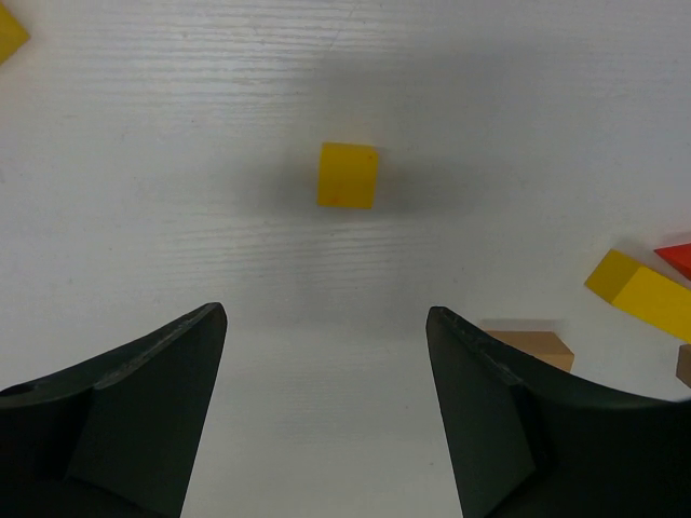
- nearer the camera, the yellow cube near (x=17, y=32) or the tan block near (x=541, y=344): The yellow cube
- width of the yellow block near (x=347, y=166): 24 mm
- true distance the yellow cube near (x=17, y=32) to the yellow block near (x=347, y=166): 147 mm
- camera range to the yellow block near (x=347, y=166): 186 mm
